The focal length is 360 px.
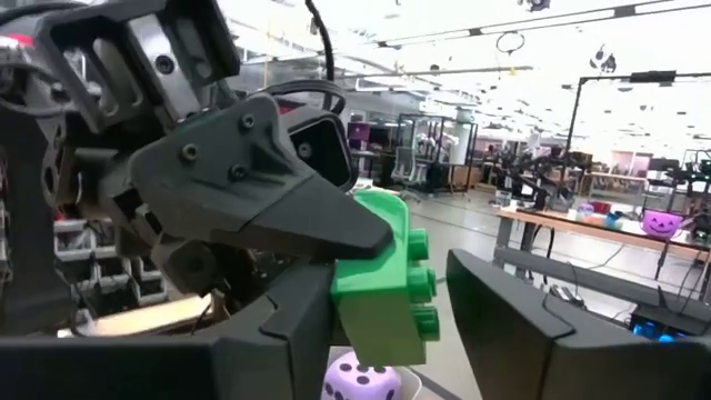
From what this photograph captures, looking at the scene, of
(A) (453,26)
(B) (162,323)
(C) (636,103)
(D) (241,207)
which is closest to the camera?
(D) (241,207)

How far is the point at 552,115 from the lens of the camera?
203.11 inches

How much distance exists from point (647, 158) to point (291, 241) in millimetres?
4966

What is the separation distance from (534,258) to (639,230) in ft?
2.059

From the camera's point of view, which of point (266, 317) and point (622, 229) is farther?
point (622, 229)

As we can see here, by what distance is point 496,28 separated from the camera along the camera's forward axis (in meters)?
4.366

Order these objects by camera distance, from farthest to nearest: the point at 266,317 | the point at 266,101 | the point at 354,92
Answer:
the point at 354,92 → the point at 266,101 → the point at 266,317

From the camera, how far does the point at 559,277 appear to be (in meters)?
2.379

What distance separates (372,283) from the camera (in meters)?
0.091

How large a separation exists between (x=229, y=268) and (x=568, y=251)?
9.992 ft

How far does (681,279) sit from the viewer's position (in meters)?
2.044

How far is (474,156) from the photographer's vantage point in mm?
5650

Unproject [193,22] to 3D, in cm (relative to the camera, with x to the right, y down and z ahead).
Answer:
(-6.3, -6.9, 13.8)

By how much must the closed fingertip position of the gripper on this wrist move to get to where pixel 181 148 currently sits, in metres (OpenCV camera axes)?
(-0.069, -0.036, 0.010)

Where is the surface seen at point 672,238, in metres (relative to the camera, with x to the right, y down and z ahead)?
(1.874, 0.217, 2.103)

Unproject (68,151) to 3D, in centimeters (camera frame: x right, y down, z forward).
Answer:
(-17.4, -3.0, 21.4)

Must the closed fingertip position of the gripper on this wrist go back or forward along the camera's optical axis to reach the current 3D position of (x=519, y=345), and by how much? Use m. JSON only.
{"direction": "back", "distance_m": 0.042}

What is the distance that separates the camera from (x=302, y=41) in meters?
5.142

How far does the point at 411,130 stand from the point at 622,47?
2792 millimetres

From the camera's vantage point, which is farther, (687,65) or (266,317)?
(687,65)

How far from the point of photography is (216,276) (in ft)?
0.522

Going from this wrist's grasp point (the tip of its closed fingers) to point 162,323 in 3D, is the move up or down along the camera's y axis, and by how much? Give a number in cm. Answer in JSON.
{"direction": "down", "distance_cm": 20.3}

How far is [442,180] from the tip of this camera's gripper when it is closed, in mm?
5848

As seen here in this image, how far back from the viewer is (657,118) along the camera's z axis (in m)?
3.777

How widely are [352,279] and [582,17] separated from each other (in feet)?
16.097

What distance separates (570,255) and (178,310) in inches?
109.68

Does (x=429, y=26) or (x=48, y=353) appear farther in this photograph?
(x=429, y=26)
